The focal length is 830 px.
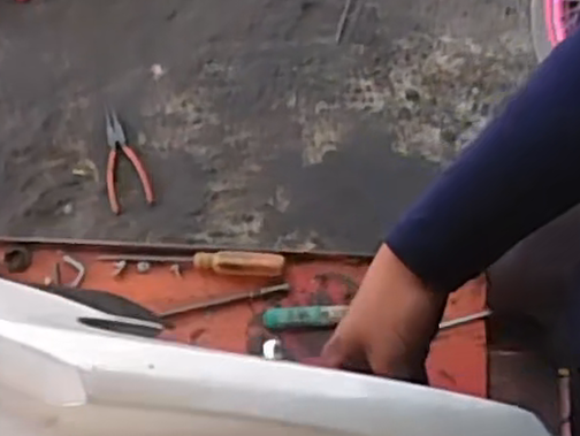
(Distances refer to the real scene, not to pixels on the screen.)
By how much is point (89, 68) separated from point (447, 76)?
27.70 inches

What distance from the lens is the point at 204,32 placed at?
1639 millimetres

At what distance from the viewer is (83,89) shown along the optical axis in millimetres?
1616

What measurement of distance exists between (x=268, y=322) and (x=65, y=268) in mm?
278

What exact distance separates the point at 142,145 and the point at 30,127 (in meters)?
0.223

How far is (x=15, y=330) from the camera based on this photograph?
40.8 cm

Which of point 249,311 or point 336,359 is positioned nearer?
point 336,359

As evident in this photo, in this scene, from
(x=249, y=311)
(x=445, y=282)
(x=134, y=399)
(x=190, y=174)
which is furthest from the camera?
(x=190, y=174)

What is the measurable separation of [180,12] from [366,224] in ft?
1.852

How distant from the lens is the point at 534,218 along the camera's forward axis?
1.781 ft

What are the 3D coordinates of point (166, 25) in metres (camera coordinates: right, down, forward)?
(-0.246, -0.383, 1.647)

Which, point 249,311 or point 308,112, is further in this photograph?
point 308,112

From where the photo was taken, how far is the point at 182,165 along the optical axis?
5.158 feet

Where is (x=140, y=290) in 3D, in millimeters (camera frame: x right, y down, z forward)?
(-193, 94, 1080)

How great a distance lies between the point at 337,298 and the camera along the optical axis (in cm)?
105.8

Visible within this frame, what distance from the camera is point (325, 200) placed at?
60.13 inches

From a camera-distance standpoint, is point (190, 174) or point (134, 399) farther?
point (190, 174)

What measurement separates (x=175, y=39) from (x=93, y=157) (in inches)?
11.35

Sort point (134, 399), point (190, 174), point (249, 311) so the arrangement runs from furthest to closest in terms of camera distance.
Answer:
point (190, 174)
point (249, 311)
point (134, 399)

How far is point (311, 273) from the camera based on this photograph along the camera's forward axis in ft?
3.498

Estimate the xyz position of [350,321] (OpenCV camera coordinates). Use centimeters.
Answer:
(4.1, 7.1, 56.9)

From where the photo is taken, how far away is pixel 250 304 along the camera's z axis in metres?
1.060

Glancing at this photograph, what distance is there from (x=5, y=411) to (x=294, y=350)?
0.660 m
